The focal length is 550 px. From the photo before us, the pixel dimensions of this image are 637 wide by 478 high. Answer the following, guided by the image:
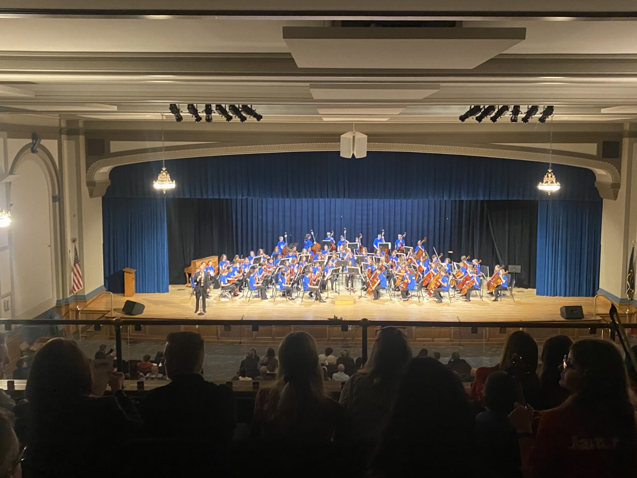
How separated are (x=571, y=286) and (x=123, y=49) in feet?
34.9

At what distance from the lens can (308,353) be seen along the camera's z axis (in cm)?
220

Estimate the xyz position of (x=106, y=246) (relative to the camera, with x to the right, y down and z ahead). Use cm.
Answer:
(-430, 15, 1130)

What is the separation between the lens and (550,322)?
92.9 inches

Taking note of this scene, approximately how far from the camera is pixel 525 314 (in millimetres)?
9701

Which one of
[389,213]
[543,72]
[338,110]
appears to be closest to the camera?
[543,72]

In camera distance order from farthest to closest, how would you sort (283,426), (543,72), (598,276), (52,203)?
(598,276), (52,203), (543,72), (283,426)

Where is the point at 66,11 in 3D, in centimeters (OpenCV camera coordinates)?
(-98, -88, 212)

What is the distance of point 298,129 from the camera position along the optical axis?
9.74m

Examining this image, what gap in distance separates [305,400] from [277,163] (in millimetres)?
9196

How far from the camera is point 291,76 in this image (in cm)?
358

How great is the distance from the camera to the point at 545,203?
11.6 m

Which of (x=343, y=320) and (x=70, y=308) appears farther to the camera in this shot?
(x=70, y=308)

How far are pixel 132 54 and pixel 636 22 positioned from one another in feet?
9.30

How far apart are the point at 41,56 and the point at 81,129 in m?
6.55

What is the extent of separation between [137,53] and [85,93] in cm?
213

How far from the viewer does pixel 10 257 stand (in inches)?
310

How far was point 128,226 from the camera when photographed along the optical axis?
462 inches

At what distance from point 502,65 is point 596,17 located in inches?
56.3

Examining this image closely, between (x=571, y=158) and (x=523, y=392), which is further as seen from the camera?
(x=571, y=158)

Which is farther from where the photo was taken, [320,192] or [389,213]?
[389,213]

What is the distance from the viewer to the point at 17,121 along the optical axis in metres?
7.93

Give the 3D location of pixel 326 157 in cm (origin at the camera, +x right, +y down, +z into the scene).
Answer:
(16, -167, 1119)
